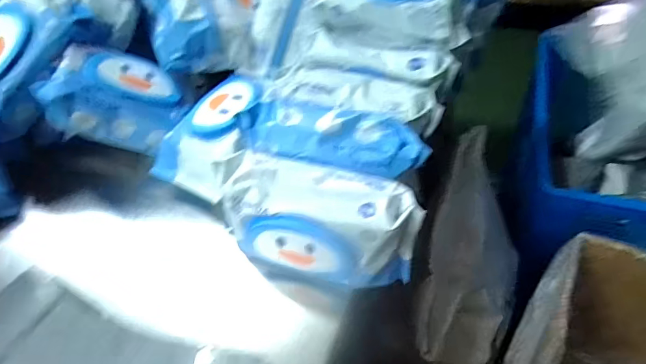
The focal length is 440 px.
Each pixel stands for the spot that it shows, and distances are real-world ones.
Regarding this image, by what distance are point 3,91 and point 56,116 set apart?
0.06m

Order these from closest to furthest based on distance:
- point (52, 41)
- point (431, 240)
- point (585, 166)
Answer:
point (52, 41) → point (431, 240) → point (585, 166)

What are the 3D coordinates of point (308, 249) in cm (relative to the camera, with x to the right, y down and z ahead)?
(-1.4, 6.5, 42.1)

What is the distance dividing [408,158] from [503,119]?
1803 millimetres

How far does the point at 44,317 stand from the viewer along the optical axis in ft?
1.44

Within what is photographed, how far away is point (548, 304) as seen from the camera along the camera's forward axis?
57.5cm

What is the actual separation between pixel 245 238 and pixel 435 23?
32.8 centimetres

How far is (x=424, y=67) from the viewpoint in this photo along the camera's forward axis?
0.52 meters

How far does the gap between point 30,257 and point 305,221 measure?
12.90 inches

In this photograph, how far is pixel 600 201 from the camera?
92.6cm

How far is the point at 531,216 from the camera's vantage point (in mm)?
1037

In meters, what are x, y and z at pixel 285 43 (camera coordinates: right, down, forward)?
(-0.049, -0.183, 0.584)

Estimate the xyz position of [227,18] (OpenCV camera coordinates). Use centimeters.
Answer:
(-12.4, -21.1, 57.2)

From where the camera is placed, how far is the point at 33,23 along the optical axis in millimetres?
509

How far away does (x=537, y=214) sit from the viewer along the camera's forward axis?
40.10 inches

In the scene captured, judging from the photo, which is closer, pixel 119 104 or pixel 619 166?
pixel 119 104

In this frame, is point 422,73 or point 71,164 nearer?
point 422,73

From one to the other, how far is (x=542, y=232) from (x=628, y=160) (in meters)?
0.28

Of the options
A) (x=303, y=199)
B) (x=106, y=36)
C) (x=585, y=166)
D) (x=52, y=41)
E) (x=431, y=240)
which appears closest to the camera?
(x=303, y=199)

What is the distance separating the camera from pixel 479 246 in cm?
83.3

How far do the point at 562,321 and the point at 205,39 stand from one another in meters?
0.56

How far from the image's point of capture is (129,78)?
0.54 meters

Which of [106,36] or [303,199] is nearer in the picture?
[303,199]
